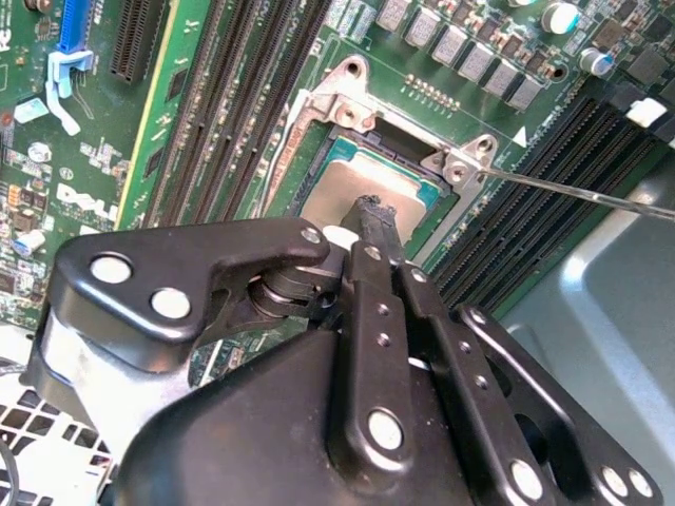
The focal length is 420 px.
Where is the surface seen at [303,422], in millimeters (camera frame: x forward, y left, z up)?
(64, 5, -27)

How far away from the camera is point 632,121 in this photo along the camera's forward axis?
0.14 meters

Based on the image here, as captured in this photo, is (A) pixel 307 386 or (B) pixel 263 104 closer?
(A) pixel 307 386

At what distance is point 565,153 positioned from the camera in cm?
15.4

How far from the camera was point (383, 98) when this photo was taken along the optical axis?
147 mm

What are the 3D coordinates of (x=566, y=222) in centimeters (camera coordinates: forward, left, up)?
(17.0, -9.4, 1.1)

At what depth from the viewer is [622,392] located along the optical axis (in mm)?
138

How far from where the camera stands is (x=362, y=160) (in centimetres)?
15.4

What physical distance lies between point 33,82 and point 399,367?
0.444 feet

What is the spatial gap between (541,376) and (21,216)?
0.20m

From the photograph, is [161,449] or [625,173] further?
[625,173]

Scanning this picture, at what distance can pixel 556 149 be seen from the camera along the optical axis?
152 mm

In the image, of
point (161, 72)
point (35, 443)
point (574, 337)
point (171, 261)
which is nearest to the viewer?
point (171, 261)

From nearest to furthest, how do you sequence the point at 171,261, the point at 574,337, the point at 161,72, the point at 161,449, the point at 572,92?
the point at 161,449 < the point at 171,261 < the point at 161,72 < the point at 572,92 < the point at 574,337

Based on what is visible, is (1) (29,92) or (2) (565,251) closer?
(1) (29,92)

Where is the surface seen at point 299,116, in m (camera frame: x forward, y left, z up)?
(0.149, 0.013, 0.048)

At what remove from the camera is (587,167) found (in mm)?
156

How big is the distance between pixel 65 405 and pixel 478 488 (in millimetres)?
73

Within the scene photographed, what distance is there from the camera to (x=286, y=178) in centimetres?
16.3

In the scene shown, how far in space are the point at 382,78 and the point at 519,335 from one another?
0.13 metres

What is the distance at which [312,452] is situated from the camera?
61 mm

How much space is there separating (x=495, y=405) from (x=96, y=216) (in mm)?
170

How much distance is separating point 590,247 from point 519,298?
0.124 feet
